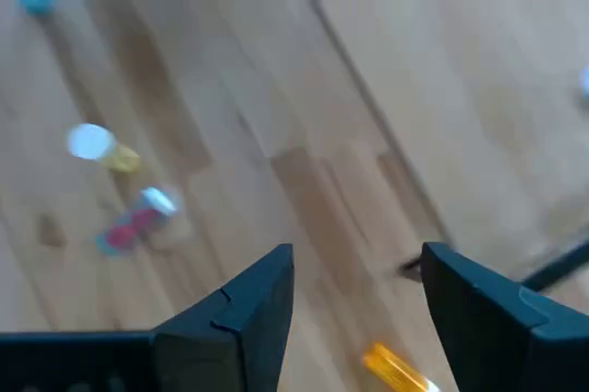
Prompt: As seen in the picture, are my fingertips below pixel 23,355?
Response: No

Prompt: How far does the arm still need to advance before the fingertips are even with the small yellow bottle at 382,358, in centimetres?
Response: Roughly 15.0 centimetres

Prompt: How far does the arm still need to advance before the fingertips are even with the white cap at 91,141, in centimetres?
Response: Roughly 16.0 centimetres

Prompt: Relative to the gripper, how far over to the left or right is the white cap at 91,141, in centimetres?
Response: Left 18.7 centimetres

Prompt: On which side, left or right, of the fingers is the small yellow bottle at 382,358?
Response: Right

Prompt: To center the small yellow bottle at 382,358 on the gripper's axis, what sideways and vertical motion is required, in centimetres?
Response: Right 3.6 centimetres, down 19.3 centimetres

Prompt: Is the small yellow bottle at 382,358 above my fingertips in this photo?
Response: No

